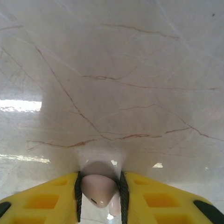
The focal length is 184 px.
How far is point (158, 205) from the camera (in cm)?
7.0
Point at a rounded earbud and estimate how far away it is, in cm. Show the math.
Pixel: (96, 186)
Endpoints: (86, 175), (111, 200)
Apparent size = √((111 − 86)² + (200 − 175)²) = 35 px
Physical size ≈ 1.7 cm
Distance = focal length × physical size ÷ apparent size = 184 × 1.7 ÷ 35 = 8.9 cm
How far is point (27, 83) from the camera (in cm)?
6.6
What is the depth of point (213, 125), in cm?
7.3
